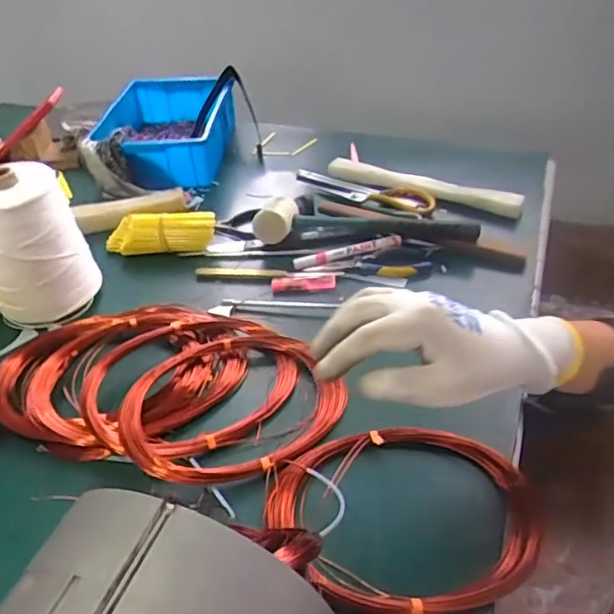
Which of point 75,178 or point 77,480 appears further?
point 75,178

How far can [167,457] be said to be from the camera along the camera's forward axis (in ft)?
1.617

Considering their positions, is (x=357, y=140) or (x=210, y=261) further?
(x=357, y=140)

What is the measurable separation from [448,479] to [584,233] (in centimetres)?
111.5

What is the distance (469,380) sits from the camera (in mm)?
365

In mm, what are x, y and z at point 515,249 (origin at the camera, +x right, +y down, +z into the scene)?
(270, -74, 729)

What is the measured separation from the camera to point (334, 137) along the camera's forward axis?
3.464ft

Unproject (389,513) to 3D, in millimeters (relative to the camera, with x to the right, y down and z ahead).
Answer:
(69, 172, 468)

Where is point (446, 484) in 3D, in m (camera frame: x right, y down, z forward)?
(0.119, 0.152, 0.481)

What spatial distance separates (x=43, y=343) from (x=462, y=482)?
45.4 centimetres

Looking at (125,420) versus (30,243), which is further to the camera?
(30,243)

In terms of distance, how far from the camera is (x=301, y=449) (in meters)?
0.500

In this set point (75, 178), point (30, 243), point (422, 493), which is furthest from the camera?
point (75, 178)

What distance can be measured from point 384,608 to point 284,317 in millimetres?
348

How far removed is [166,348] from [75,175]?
548 mm

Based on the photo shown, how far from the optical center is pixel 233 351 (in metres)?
0.614

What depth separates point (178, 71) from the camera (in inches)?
81.47

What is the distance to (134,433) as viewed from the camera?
0.505 metres

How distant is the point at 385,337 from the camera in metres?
0.363

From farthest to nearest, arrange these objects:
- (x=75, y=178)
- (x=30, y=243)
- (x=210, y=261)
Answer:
(x=75, y=178), (x=210, y=261), (x=30, y=243)

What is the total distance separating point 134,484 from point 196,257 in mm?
356

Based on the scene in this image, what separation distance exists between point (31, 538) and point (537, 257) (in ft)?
2.082

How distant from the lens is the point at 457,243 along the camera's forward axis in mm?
724
